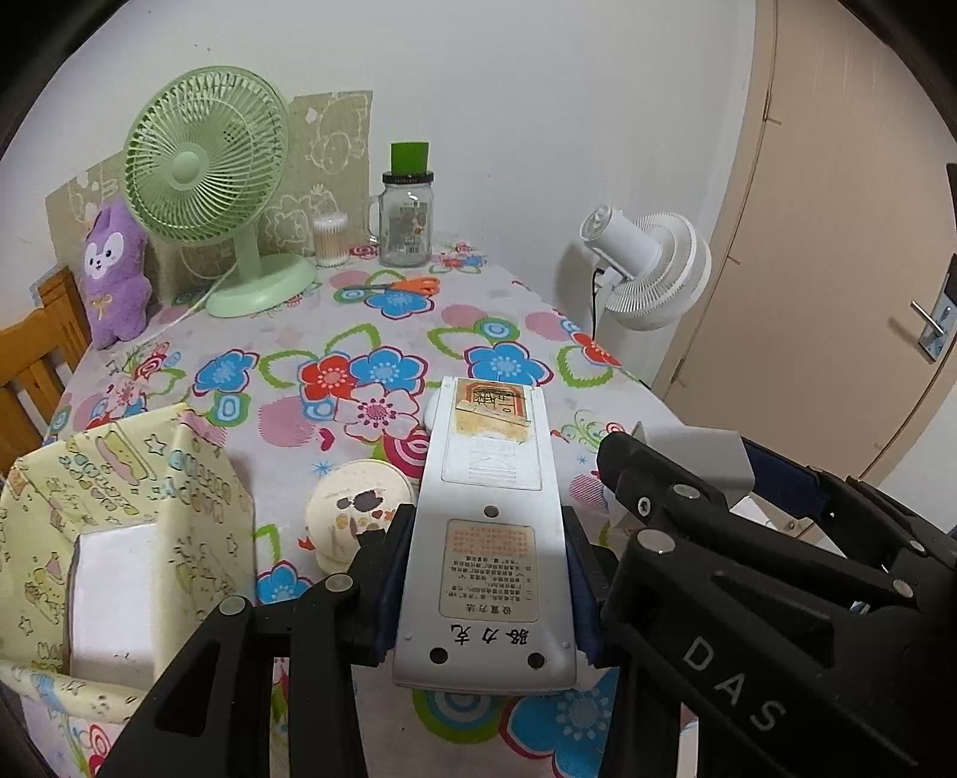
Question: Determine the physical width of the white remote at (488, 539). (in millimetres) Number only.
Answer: 42

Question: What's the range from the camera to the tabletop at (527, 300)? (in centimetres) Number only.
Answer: 45.7

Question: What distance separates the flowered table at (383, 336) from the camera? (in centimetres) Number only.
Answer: 36.9

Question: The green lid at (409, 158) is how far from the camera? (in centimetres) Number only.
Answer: 39.2

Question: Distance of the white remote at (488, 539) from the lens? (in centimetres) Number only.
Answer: 9.7

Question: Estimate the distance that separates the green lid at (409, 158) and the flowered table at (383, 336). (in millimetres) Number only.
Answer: 259

